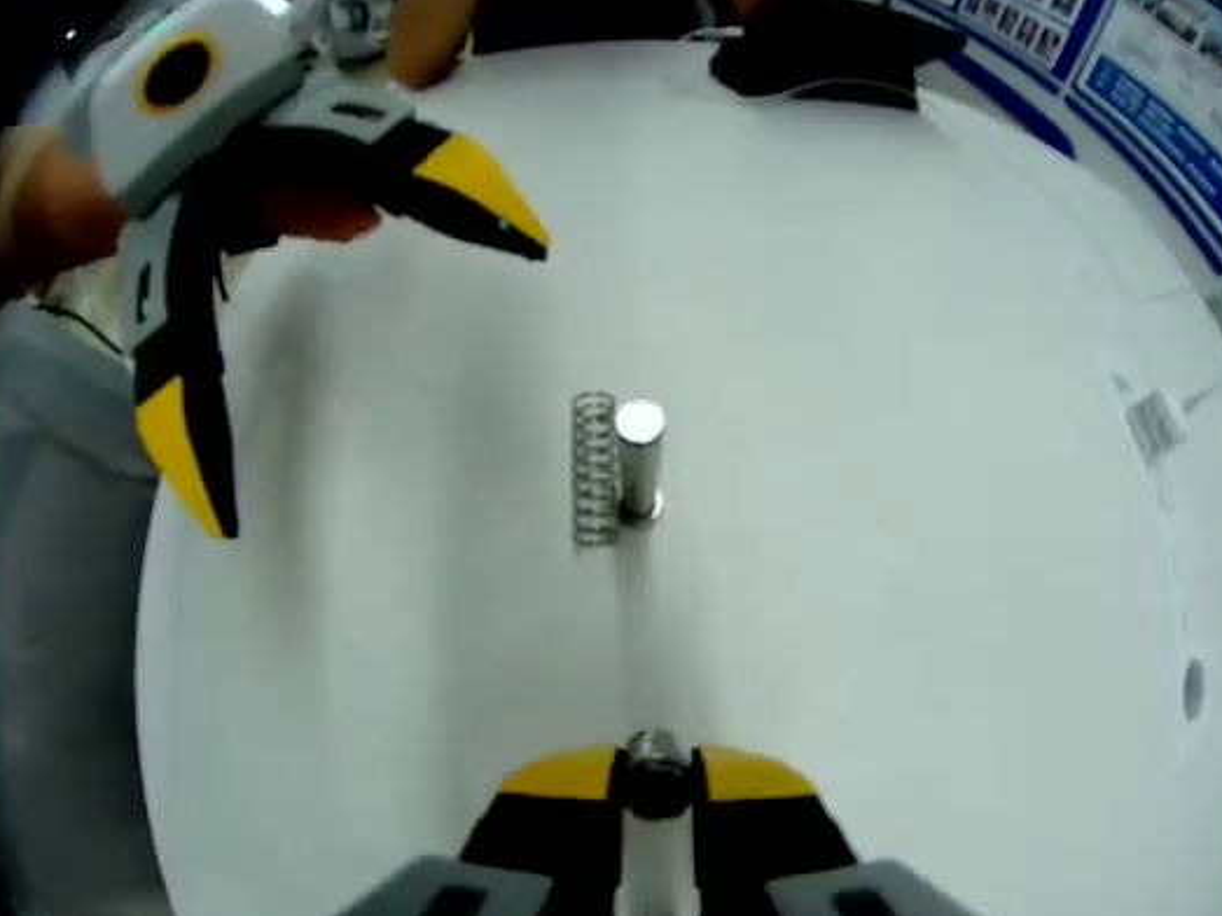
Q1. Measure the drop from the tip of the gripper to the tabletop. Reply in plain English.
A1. I'd estimate 1.8 centimeters.

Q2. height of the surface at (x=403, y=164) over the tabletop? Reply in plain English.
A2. It's 9.4 centimeters up.

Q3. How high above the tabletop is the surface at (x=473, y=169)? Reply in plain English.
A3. It's 8.9 centimeters up.

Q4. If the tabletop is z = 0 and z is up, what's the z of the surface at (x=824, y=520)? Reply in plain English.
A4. It's 0.0 centimeters up.

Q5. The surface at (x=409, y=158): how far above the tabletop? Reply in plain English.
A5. It's 9.5 centimeters up.

